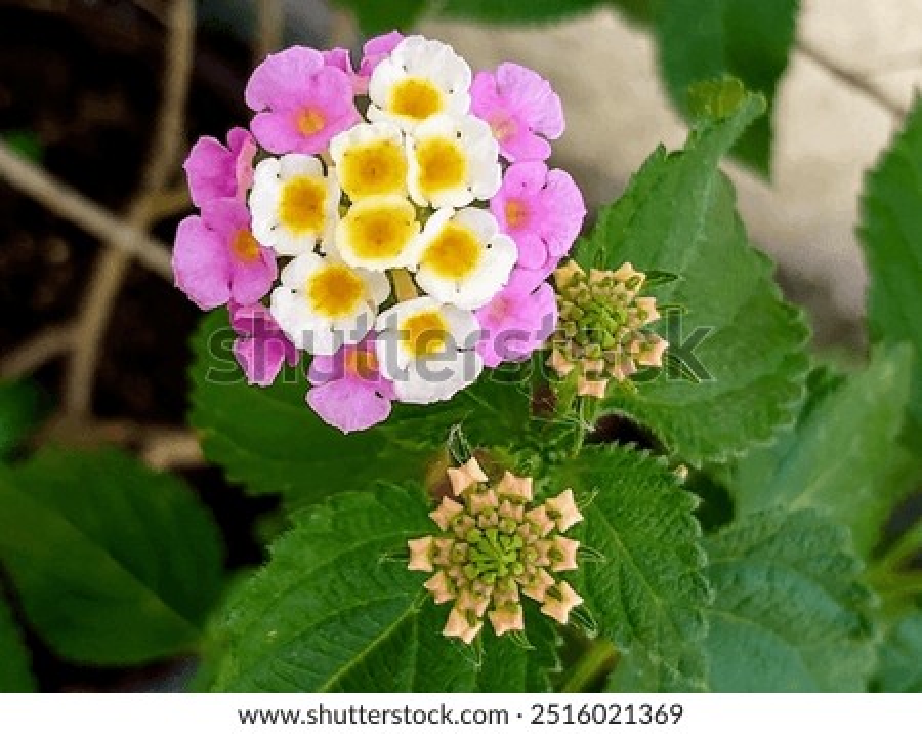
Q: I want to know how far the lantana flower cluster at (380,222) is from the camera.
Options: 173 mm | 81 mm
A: 173 mm
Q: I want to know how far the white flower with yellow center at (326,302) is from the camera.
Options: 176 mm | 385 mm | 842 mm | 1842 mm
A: 176 mm
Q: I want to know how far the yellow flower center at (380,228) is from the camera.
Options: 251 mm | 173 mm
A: 173 mm
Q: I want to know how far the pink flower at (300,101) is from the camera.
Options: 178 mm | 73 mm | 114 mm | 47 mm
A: 178 mm
